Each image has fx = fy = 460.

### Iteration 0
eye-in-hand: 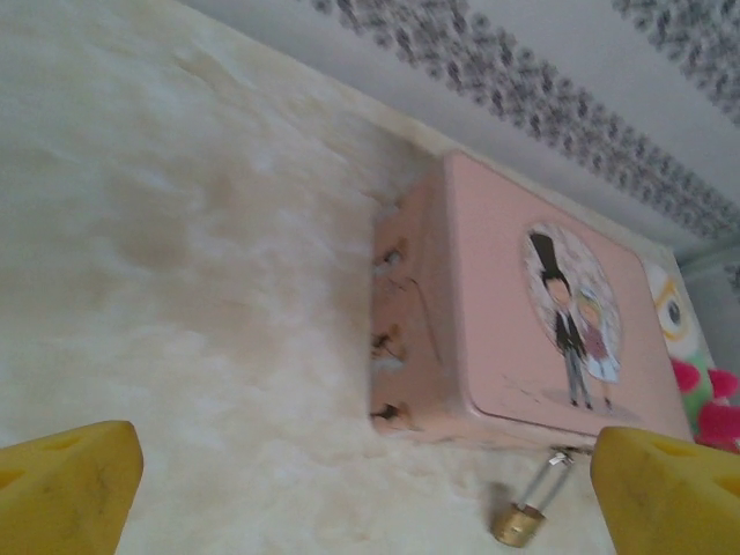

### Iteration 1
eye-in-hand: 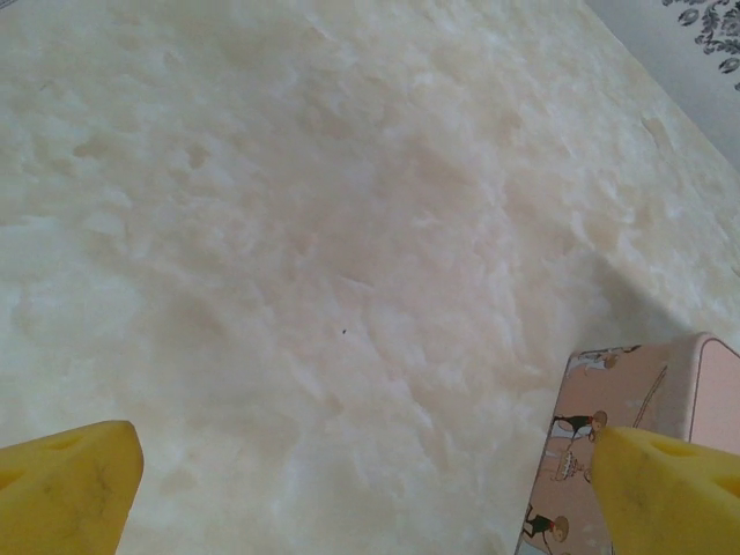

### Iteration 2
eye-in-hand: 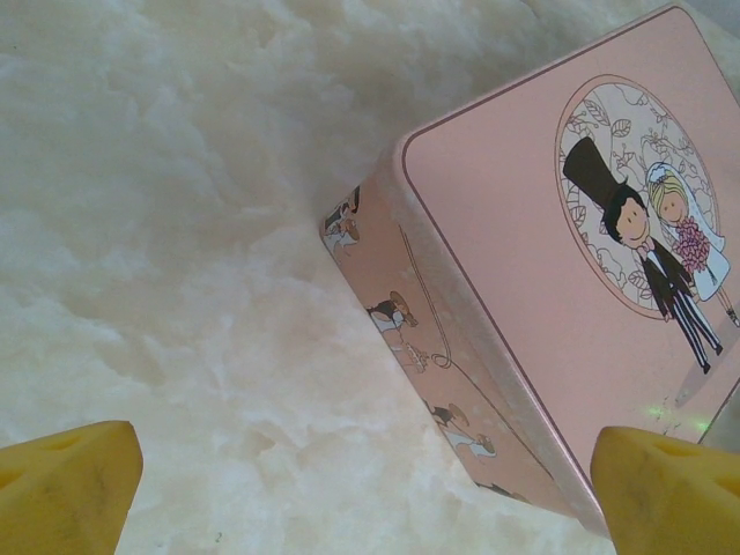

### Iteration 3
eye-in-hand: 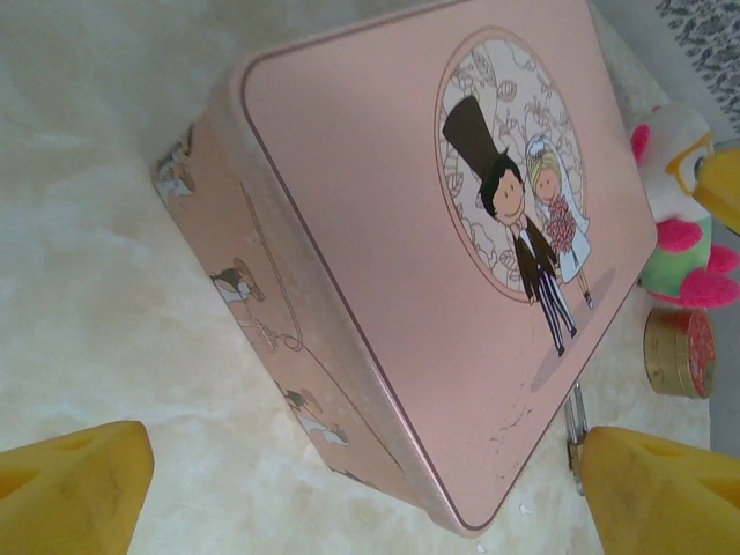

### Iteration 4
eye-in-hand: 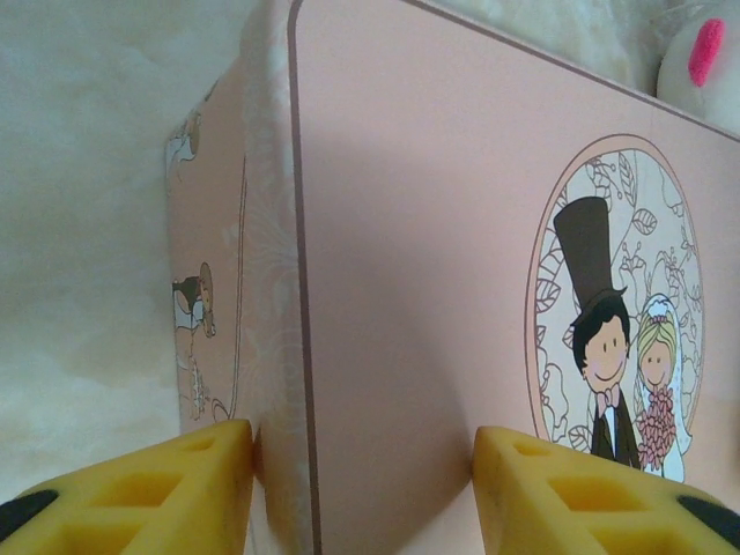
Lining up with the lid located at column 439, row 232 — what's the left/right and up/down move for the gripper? Right: 0.6 in, then up: 1.6 in.
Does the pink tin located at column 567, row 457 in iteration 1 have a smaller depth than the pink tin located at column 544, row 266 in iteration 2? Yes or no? No.
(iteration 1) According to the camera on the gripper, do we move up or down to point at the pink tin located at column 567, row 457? Down.
